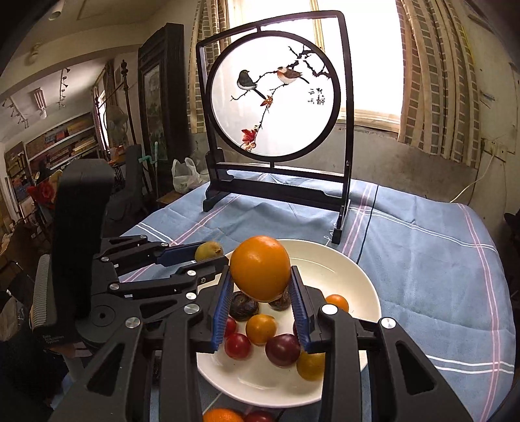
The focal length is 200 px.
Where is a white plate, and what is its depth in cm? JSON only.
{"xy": [253, 381], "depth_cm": 17.0}
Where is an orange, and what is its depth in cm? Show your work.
Pixel: (259, 264)
Edges: (245, 293), (277, 240)
Apparent size = √((277 − 245)² + (293 − 240)²) = 62 px
True size ≈ 3.5 cm
Distance from the camera = focal length × true size / apparent size = 200 × 3.5 / 62 = 11.3 cm
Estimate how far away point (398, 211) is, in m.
0.422
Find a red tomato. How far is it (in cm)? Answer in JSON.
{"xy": [237, 346], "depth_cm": 18.8}
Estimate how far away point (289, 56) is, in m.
0.285
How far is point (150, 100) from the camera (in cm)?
130.5
